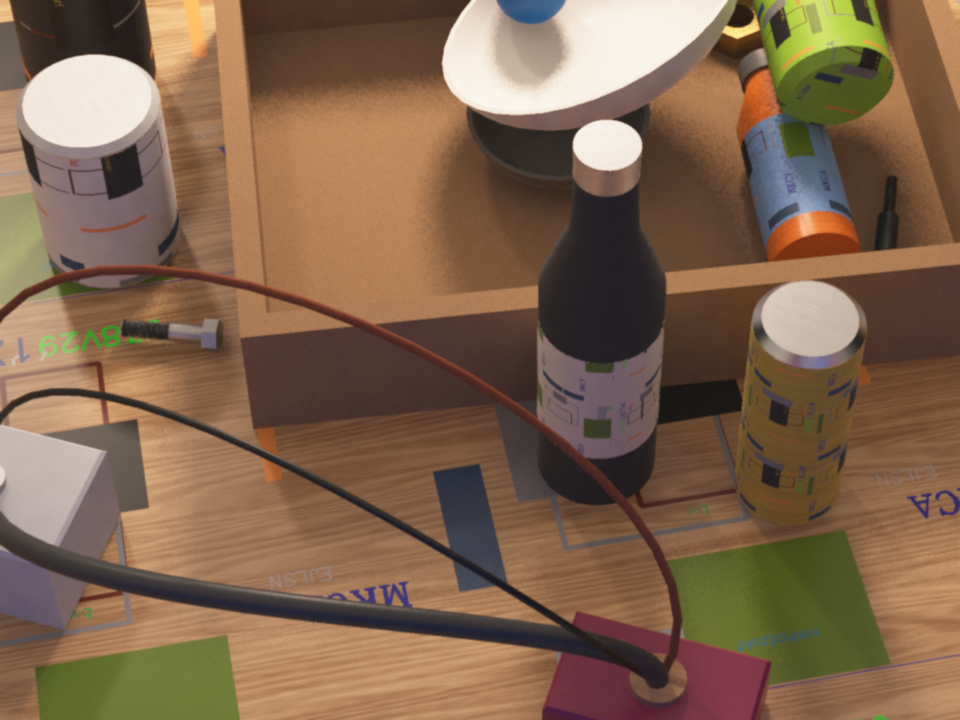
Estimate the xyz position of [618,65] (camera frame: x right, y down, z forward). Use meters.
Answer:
(0.076, -0.161, 1.369)

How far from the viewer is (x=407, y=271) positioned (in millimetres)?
1349

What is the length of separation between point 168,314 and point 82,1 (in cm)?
17.7

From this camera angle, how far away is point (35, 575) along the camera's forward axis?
3.867 ft

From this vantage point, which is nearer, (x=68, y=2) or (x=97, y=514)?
(x=97, y=514)

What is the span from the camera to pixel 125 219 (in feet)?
4.282

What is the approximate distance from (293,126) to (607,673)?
1.368ft

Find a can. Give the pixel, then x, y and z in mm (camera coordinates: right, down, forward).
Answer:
[798, 401], at (148, 19, 1162)

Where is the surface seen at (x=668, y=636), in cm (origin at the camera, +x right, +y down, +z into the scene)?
(8.8, 12.9, 116.5)

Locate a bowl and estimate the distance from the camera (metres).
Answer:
(577, 58), 1.392 metres

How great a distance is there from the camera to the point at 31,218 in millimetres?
1381

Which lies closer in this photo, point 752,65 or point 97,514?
point 97,514

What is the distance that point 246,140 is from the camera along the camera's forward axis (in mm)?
1313

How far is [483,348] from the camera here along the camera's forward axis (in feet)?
4.131

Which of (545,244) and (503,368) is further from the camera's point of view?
(545,244)

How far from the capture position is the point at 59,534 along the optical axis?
1.180 metres

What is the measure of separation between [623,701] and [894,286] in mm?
267

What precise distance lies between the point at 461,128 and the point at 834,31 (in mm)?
228

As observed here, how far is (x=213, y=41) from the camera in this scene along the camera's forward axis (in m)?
1.466
